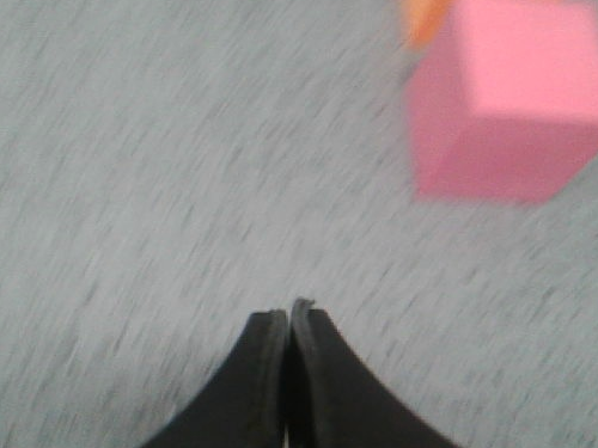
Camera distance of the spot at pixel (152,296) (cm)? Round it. 22 cm
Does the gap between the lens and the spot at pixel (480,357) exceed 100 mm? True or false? true
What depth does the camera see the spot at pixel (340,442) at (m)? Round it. 0.07 m
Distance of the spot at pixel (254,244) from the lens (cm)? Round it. 23 cm
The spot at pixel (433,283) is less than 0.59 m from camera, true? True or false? true
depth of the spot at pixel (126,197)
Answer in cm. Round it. 24 cm
